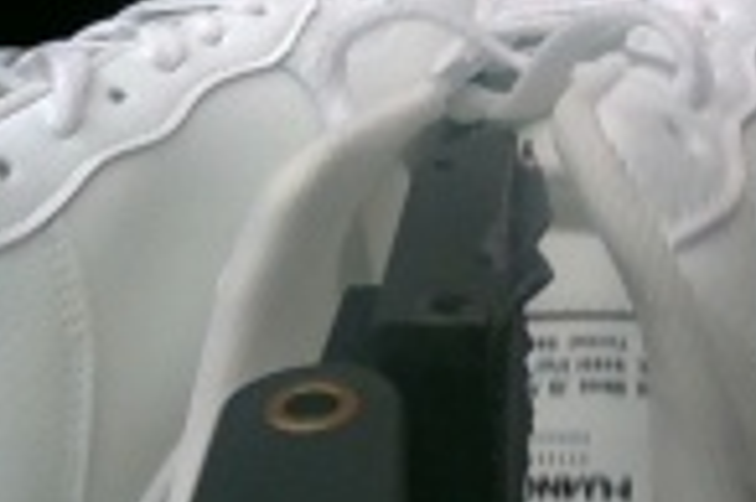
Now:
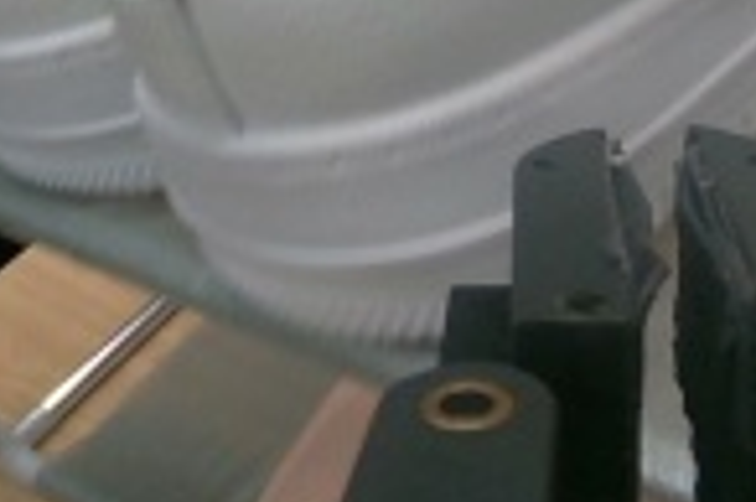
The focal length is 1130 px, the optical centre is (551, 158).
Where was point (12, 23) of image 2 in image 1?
out of view
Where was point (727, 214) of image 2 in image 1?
on the gripper
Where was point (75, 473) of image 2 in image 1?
out of view
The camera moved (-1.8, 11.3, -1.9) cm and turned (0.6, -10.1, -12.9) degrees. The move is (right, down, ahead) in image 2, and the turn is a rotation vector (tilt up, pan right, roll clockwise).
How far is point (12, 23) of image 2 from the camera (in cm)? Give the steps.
Match in image 1: out of view, so can't triangulate
Estimated depth: about 19.5 cm
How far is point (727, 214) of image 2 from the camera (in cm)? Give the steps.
Match in image 1: it moves with the camera, so can't triangulate
Estimated depth: about 9.2 cm
